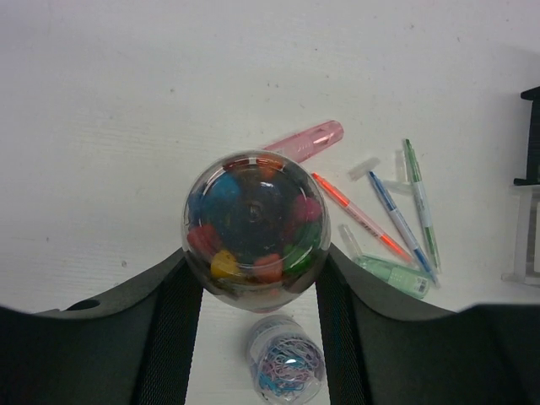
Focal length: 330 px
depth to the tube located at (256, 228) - 90 millimeters
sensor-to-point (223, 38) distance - 296 millimeters
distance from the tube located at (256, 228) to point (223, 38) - 262 millimeters
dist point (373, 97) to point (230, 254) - 295 millimeters
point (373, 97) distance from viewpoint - 332 millimeters
